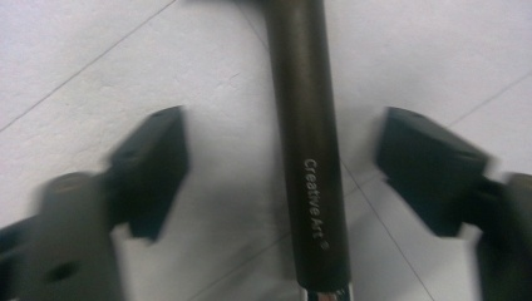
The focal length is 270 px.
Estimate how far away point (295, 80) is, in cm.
8.4
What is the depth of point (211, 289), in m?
0.110
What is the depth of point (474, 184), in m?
0.061
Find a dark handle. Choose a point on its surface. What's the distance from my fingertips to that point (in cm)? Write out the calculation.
Where the fingertips would meet: at (278, 138), depth ≈ 10.8 cm
Dark handle: at (310, 156), depth ≈ 8.3 cm
Forward = object depth − fingertip depth = 8.3 − 10.8 = -2.5 cm
Right of the fingertips ≈ 0.9 cm
Down from the fingertips ≈ 0.6 cm
Distance = √(forward² + right² + down²) = √((-2.5)² + 0.9² + 0.6²) = 2.7 cm
